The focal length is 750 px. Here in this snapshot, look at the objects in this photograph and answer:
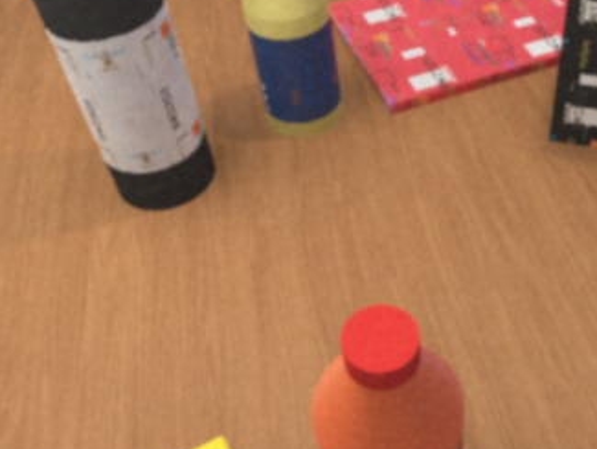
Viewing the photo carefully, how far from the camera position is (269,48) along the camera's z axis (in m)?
0.56

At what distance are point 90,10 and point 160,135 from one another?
103mm

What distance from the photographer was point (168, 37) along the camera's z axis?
0.50 metres

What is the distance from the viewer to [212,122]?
646mm

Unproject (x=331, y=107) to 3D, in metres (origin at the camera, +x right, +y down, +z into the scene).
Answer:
(0.028, -0.094, 0.608)

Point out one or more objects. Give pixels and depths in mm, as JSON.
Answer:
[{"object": "bottle", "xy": [392, 442], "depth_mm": 293}]

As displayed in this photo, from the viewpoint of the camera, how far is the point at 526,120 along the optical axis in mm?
595

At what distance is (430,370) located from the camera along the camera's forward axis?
0.987 feet

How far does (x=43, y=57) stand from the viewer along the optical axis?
29.30 inches

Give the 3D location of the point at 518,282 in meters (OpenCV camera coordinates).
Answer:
(0.147, 0.039, 0.490)

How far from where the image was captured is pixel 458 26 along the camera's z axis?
676 mm

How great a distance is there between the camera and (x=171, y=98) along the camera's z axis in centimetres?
52.3
